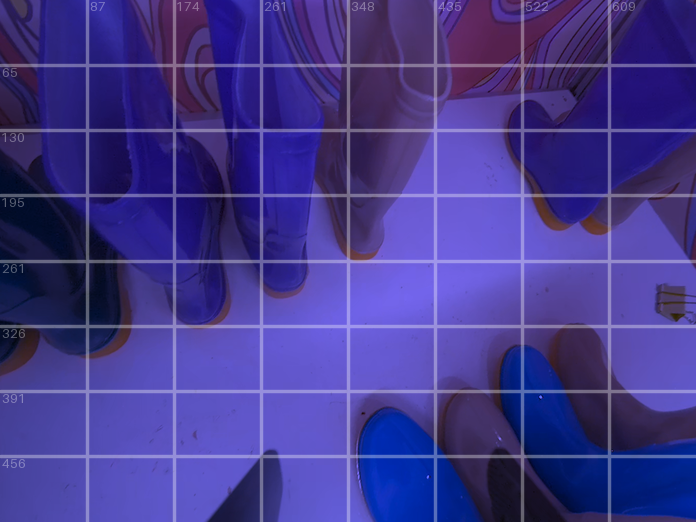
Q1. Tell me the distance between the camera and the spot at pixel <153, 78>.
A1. roughly 24.3 cm

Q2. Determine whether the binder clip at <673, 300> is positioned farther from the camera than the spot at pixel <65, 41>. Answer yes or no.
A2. yes

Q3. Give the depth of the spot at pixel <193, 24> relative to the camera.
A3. roughly 48.5 cm

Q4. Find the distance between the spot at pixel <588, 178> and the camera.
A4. roughly 45.9 cm

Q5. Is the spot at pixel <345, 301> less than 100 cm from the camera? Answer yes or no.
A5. yes

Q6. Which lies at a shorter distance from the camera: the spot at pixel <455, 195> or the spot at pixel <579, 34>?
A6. the spot at pixel <455, 195>

